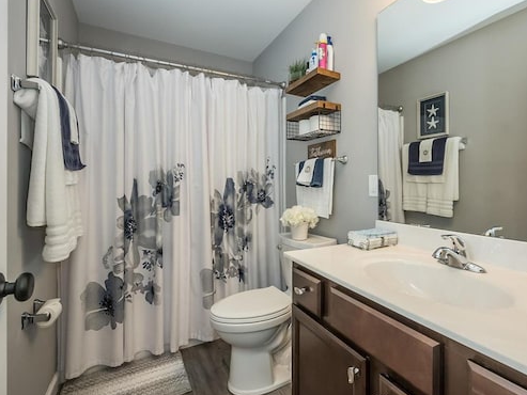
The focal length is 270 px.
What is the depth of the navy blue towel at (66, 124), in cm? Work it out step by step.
Opposite edges: (53, 86), (76, 171)
True size ≈ 38.4 cm
Size in pixels = √((76 - 53)² + (171 - 86)²) = 88 px
Depth = focal length × true size / size in pixels = 270 × 38.4 / 88 = 117.8 cm
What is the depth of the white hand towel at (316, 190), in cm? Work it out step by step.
Opposite edges: (325, 158), (322, 218)
True size ≈ 38.8 cm
Size in pixels = √((325 - 322)² + (218 - 158)²) = 60 px
Depth = focal length × true size / size in pixels = 270 × 38.8 / 60 = 174.6 cm
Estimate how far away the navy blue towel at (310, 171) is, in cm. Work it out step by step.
Opposite edges: (310, 158), (310, 187)
True size ≈ 18.3 cm
Size in pixels = 187 - 158 = 29 px
Depth = focal length × true size / size in pixels = 270 × 18.3 / 29 = 170.4 cm
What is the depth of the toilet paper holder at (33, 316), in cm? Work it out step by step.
Opposite edges: (20, 325), (50, 314)
True size ≈ 12.2 cm
Size in pixels = √((50 - 20)² + (325 - 314)²) = 32 px
Depth = focal length × true size / size in pixels = 270 × 12.2 / 32 = 102.9 cm
